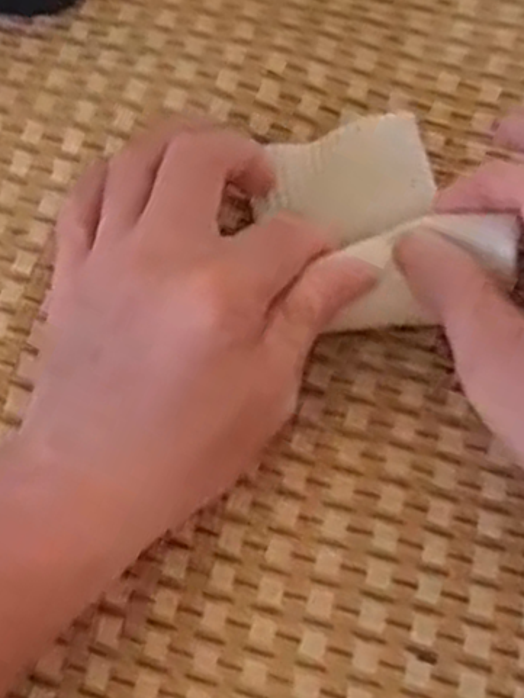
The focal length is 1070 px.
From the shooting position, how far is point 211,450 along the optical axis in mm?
359

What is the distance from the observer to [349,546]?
39.4cm

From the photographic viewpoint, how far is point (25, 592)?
13.26 inches

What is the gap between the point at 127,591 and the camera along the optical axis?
0.390 m

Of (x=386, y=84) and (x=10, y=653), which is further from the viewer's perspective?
(x=386, y=84)

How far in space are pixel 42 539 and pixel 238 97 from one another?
0.208m

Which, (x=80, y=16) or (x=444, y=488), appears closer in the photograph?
(x=444, y=488)

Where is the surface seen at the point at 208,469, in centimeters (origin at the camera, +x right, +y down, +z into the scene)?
(-1.9, 4.1, 36.2)

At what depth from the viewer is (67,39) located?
0.467 metres

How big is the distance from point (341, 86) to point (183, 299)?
0.152 metres

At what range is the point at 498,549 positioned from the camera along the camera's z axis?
1.297 ft

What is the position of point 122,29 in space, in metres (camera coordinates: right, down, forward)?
(-0.062, -0.142, 0.466)

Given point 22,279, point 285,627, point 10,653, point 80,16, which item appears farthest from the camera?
point 80,16

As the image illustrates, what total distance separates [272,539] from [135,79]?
0.204 meters

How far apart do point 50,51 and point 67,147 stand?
52mm

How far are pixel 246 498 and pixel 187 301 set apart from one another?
89 mm

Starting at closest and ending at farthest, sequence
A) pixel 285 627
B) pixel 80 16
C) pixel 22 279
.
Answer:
1. pixel 285 627
2. pixel 22 279
3. pixel 80 16

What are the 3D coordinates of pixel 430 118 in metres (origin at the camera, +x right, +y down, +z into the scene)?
(0.072, -0.099, 0.458)

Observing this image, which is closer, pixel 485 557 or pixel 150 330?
pixel 150 330

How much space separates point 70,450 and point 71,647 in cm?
8.3

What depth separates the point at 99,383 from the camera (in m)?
0.353

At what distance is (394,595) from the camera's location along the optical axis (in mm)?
387

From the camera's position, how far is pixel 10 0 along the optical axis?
1.551 feet
